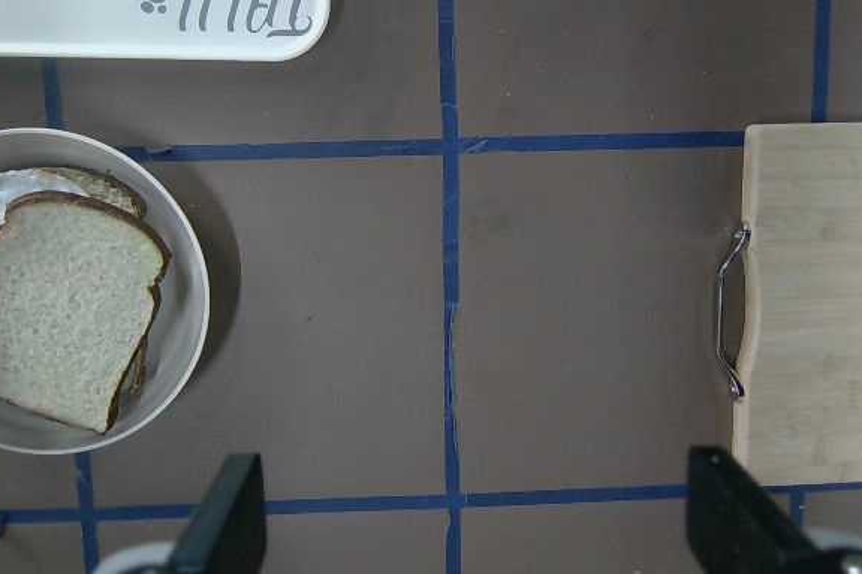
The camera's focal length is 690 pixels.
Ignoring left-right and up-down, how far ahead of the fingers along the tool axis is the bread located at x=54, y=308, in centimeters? Roughly 24.4 cm.
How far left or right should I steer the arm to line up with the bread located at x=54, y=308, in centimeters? Around 22.6 cm left.
